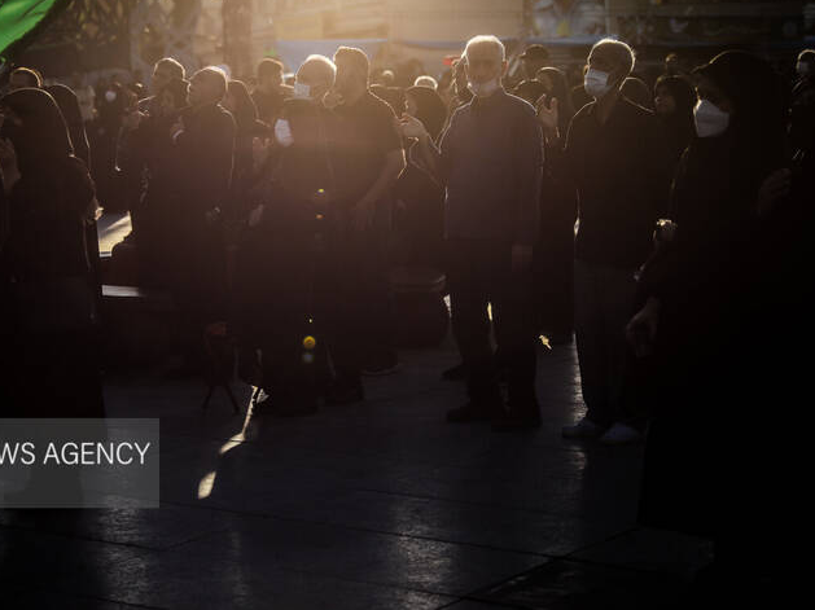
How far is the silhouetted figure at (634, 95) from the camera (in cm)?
888.3
